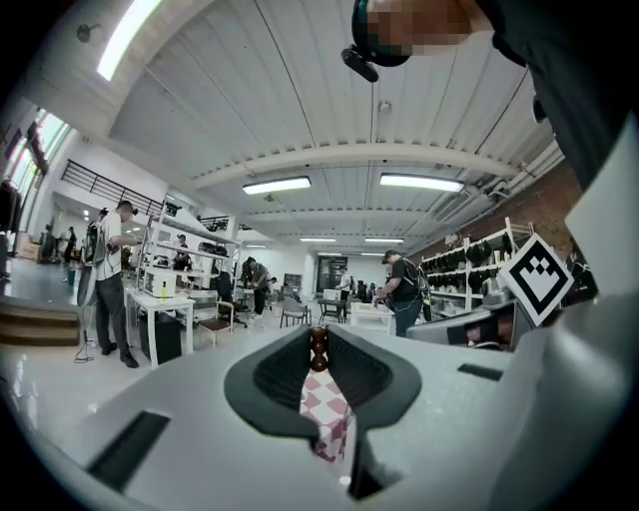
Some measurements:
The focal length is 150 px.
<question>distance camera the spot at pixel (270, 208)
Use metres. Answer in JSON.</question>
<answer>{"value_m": 3.6}</answer>
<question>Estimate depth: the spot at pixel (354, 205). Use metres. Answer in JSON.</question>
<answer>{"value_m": 3.2}</answer>
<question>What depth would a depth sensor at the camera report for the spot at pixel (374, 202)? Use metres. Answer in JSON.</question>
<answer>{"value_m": 3.0}</answer>
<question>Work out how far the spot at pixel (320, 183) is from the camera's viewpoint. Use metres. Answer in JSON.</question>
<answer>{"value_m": 2.6}</answer>
